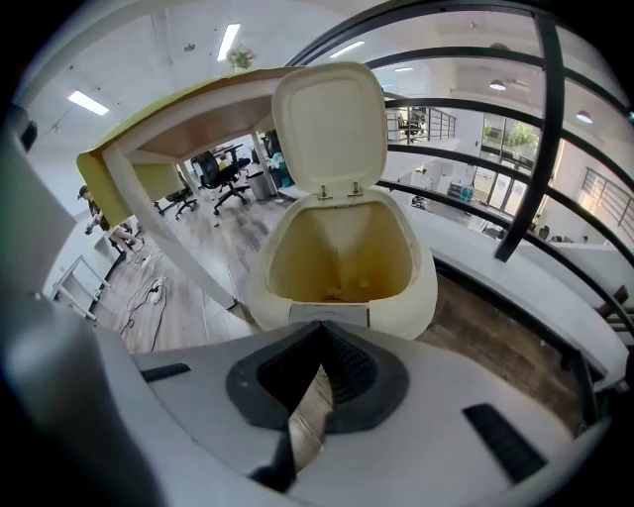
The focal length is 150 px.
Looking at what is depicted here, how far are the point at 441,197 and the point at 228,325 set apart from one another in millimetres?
1025

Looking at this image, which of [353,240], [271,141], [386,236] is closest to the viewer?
[386,236]

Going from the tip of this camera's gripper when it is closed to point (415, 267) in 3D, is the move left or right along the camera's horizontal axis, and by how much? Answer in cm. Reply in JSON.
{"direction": "right", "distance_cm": 11.0}

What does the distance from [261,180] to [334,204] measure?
59.78 inches

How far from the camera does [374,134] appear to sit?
197 mm

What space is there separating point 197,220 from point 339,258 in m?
2.253

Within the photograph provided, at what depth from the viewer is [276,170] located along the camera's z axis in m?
1.354

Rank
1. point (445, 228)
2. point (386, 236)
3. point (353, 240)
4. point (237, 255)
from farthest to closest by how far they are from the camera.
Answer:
1. point (237, 255)
2. point (445, 228)
3. point (353, 240)
4. point (386, 236)

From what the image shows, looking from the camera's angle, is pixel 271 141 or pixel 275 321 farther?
pixel 271 141

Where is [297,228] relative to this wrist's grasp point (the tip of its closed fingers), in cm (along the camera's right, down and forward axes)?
(-3.9, -9.5, 18.4)

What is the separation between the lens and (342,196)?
286 mm

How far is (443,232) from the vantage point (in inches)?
21.81

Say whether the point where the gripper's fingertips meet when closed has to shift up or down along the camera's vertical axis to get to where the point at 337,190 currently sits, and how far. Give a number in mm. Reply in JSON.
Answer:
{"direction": "up", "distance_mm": 170}

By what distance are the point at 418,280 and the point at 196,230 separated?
6.790ft

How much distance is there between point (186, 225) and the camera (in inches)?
68.70

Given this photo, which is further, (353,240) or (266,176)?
(266,176)

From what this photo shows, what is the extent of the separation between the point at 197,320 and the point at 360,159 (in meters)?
0.914

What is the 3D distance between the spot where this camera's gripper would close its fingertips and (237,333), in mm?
593

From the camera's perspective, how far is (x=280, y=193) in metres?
1.438

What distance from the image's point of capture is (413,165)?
7.371 ft

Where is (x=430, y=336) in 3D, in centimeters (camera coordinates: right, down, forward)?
(35.0, 27.8, 37.3)

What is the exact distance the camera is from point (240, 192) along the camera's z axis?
1.949 m

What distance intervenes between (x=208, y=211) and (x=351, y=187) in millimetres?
1658

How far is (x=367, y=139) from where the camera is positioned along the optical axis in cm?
20.7

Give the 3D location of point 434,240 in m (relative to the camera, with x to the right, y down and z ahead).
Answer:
(0.476, -0.039, 0.536)

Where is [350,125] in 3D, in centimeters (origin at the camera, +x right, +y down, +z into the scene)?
(4.7, -19.9, 19.6)

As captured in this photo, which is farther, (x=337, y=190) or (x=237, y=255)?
(x=237, y=255)
